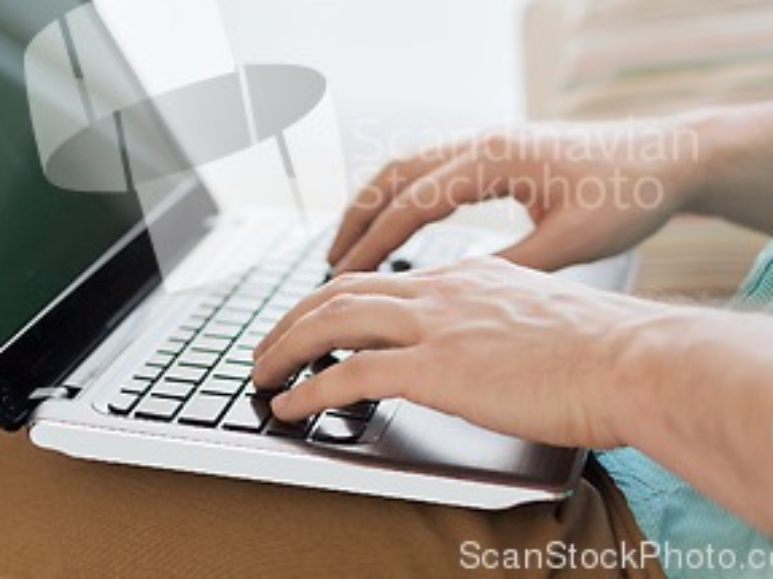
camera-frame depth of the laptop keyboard 4.2 feet
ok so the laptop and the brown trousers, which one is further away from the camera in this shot the laptop
